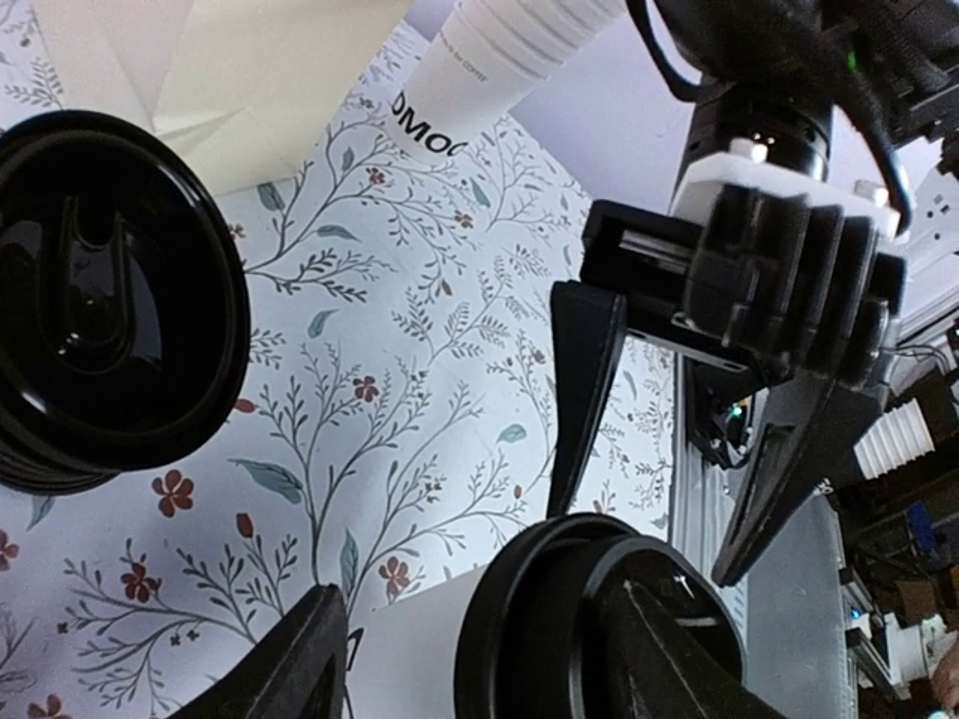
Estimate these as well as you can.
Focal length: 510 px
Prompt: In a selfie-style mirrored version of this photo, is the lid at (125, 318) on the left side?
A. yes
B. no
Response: B

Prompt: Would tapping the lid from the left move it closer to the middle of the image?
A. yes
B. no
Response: A

